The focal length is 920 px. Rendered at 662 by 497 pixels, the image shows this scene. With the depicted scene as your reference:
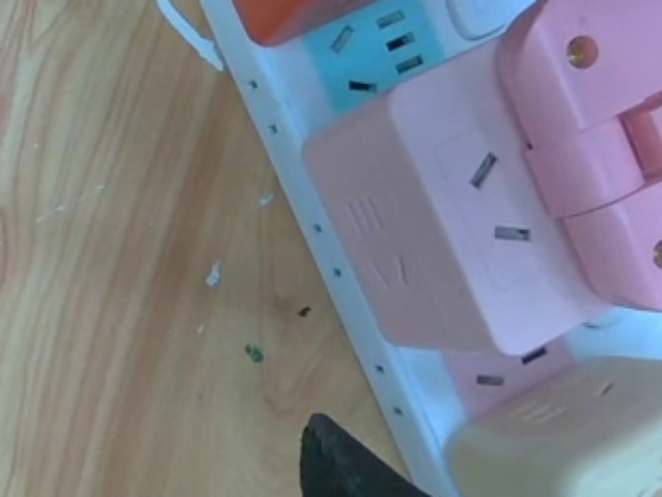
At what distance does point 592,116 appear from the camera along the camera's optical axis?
17.8cm

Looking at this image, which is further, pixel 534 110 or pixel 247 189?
pixel 247 189

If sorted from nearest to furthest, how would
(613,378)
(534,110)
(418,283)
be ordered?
(534,110) → (418,283) → (613,378)

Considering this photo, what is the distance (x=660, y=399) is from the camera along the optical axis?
207 millimetres

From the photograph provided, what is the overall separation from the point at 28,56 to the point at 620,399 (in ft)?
0.57

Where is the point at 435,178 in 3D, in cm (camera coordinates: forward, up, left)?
(18.6, 1.3, -1.9)

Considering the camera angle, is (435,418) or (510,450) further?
(435,418)

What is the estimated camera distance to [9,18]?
246 millimetres

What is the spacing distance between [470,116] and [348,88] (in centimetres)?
6.2

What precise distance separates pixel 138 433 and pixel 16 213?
7.0 centimetres

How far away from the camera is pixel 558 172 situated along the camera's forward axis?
0.18 meters

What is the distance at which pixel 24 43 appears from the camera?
24.7 cm

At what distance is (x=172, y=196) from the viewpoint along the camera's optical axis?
259mm

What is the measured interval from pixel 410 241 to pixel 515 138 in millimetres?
29

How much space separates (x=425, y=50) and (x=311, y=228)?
54mm

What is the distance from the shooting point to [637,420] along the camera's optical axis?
0.20 m

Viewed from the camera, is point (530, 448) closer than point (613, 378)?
Yes

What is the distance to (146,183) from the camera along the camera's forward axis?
10.09 inches

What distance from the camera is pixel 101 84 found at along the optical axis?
0.25 meters

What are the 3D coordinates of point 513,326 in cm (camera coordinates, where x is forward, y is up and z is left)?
(18.9, -1.6, -3.4)

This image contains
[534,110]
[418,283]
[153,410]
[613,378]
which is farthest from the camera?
[153,410]

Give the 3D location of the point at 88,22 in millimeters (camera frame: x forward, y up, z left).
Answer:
(253, 63, 68)

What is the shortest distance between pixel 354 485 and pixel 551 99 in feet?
0.31
